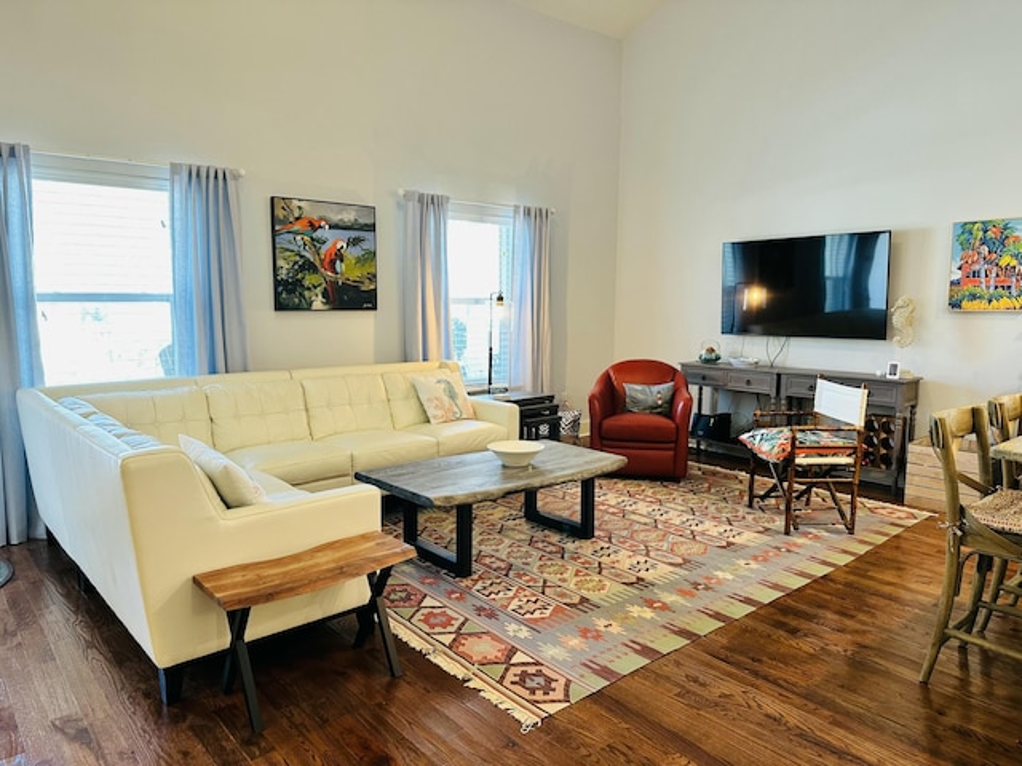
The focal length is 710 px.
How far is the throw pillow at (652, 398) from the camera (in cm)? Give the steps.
Edges: (624, 399), (673, 398)
Actual span ≈ 37.5 cm
Span in the image = √((673 − 624)² + (399 − 398)²) = 49 px
Distance from the camera = focal length × actual span / span in the image = 710 × 37.5 / 49 = 543.4 cm
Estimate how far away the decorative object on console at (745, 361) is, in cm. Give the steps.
Edges: (729, 361), (759, 361)
Actual span ≈ 25.2 cm
Span in the image = 759 − 729 = 30 px
Distance from the camera = focal length × actual span / span in the image = 710 × 25.2 / 30 = 596.4 cm
